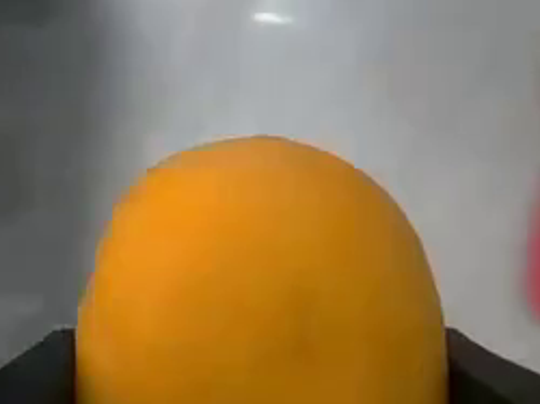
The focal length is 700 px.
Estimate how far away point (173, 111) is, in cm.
28.1
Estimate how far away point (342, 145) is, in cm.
27.0
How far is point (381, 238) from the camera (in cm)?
9.6
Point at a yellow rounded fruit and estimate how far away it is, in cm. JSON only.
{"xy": [260, 333], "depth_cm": 8.5}
